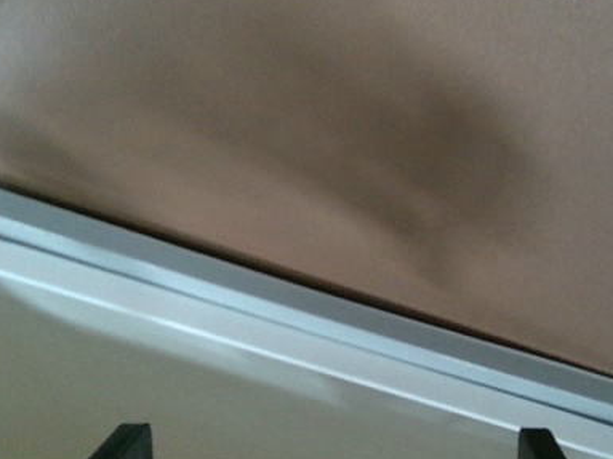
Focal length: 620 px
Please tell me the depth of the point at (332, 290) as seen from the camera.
0.210 m.
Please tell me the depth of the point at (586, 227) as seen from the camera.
0.166 m.
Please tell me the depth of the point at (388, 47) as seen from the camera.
0.147 m.
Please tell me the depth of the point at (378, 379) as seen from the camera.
0.194 m.
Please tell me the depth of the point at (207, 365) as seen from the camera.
0.212 m.
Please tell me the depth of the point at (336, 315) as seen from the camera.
0.199 m.
